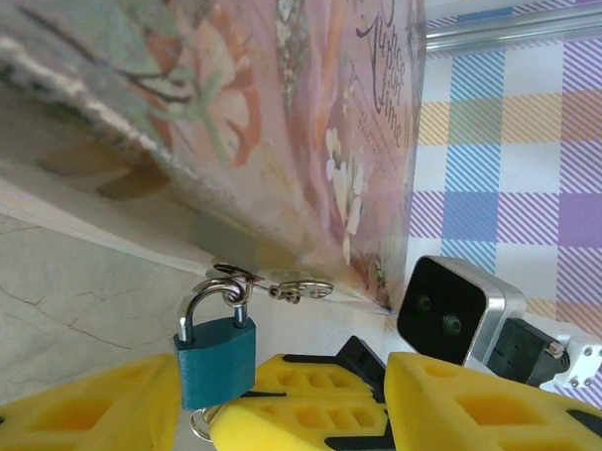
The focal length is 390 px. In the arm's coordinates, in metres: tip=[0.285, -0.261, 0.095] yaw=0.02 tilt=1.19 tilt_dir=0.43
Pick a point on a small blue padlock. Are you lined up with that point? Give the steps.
Small blue padlock: pixel (215, 359)
Spot straight below the gripper: (58, 330)
Offset right in the picture ≈ 0.011 m
Offset up in the picture ≈ -0.005 m
Picture right, in the arm's axes = (cos(yaw), sin(yaw)) = (cos(0.02), sin(0.02)) = (1.000, 0.020)
Picture up, in the arm's axes = (-sin(yaw), cos(yaw)) = (-0.020, 1.000)
Move = offset right × picture right + offset up × picture up = 0.011 × (1.000, 0.020) + (-0.005) × (-0.020, 1.000) = (0.011, -0.005) m
Goal = tip + move = (0.285, -0.261) + (0.011, -0.005) = (0.296, -0.266) m
Length of the move = √(0.011² + (-0.005)²) = 0.012 m
Lined up (within 0.02 m)? 0.012 < 0.02, so yes
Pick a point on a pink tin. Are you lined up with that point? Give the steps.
Pink tin: pixel (265, 106)
Spot straight below the gripper: (58, 330)
Offset right in the picture ≈ -0.024 m (measured in the arm's xy plane; from this camera angle, the point appears right of the landing spot)
Offset up in the picture ≈ 0.057 m
Picture right, in the arm's axes = (cos(yaw), sin(yaw)) = (cos(0.02), sin(0.02)) = (1.000, 0.020)
Picture up, in the arm's axes = (-sin(yaw), cos(yaw)) = (-0.020, 1.000)
Move = offset right × picture right + offset up × picture up = -0.024 × (1.000, 0.020) + 0.057 × (-0.020, 1.000) = (-0.025, 0.057) m
Goal = tip + move = (0.285, -0.261) + (-0.025, 0.057) = (0.260, -0.204) m
Length of the move = √((-0.025)² + 0.057²) = 0.062 m
Lined up (within 0.02 m)? 0.062 ≥ 0.02, so no
